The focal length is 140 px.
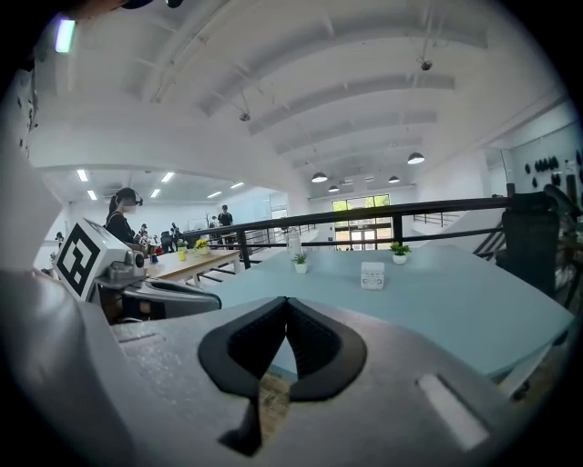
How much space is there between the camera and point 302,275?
0.583m

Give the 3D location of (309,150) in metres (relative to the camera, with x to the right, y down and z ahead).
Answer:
(0.751, -2.881, 4.682)

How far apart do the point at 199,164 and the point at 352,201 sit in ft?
19.996

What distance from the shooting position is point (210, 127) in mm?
2611

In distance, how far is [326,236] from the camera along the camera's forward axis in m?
7.147

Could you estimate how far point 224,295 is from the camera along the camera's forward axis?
1.541 ft

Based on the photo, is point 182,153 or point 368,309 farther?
point 182,153

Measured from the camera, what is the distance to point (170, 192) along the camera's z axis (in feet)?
14.857

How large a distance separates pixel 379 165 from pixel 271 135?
4682 mm

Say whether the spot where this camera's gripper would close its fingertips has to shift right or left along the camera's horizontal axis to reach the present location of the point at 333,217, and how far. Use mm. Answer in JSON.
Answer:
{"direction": "right", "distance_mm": 332}

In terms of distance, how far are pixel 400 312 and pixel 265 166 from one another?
4.976m

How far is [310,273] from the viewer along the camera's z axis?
0.603 m

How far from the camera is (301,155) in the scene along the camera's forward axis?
16.279 ft

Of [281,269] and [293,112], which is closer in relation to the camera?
[281,269]

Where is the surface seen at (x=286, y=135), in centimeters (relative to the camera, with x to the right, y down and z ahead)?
(-8.0, -296.9, 389.8)

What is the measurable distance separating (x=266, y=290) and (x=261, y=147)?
4.801m

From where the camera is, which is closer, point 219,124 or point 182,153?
point 182,153

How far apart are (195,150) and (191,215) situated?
3834mm

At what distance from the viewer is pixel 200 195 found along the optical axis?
548.1 cm

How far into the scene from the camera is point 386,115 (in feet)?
8.865

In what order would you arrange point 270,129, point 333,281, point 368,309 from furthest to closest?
point 270,129, point 333,281, point 368,309

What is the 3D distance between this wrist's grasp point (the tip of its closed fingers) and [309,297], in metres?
0.352

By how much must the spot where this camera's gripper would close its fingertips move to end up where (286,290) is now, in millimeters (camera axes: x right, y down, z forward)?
(-2, 171, 366)

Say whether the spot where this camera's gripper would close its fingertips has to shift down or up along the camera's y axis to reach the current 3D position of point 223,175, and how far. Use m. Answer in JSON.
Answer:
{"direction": "up", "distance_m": 1.417}

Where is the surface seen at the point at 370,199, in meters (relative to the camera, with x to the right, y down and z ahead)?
(3.781, -1.363, 5.785)

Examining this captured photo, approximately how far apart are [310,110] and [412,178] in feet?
17.902

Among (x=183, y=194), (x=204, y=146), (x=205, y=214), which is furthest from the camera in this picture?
(x=205, y=214)
